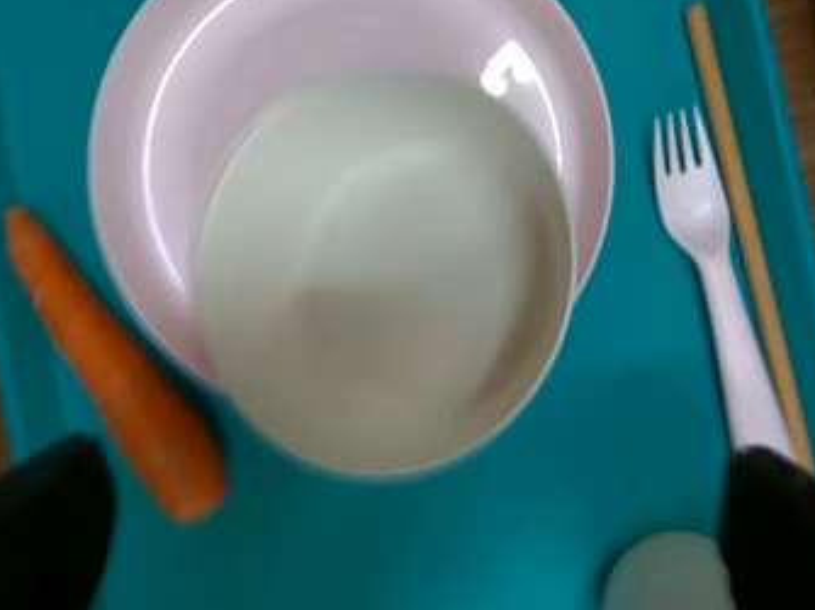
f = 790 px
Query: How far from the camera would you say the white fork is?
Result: 29.8 centimetres
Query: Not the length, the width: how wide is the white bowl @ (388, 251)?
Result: 11.7 centimetres
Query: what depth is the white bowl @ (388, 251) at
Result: 27.5 centimetres
